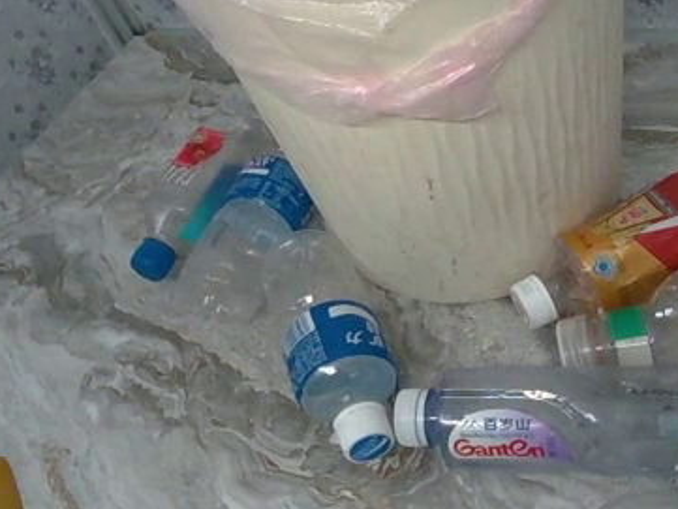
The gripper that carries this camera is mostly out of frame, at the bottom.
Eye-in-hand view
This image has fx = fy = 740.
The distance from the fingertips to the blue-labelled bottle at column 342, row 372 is 334mm.
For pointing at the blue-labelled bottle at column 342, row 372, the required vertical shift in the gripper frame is down.
